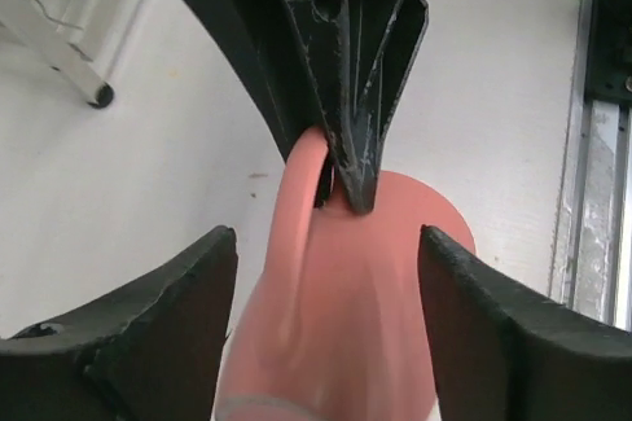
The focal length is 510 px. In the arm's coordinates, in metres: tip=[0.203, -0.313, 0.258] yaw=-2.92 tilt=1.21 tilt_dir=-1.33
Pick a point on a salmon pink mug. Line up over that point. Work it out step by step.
Salmon pink mug: at (327, 393)
Where the gripper would land: (332, 249)
Offset right in the image ≈ -0.001 m
Offset up in the image ≈ -0.044 m
Image right, in the arm's axes = (cos(yaw), sin(yaw)) = (cos(-2.92), sin(-2.92)) = (-0.976, -0.220)
Image up, in the arm's axes = (-sin(yaw), cos(yaw)) = (0.220, -0.976)
Move = offset right × image right + offset up × image up = -0.001 × (-0.976, -0.220) + (-0.044) × (0.220, -0.976) = (-0.009, 0.043) m
Goal = tip + move = (0.203, -0.313) + (-0.009, 0.043) = (0.194, -0.270) m
Distance to move = √((-0.009)² + 0.043²) = 0.044 m
Lined up before the move (within 0.02 m)? 0.044 ≥ 0.02, so no
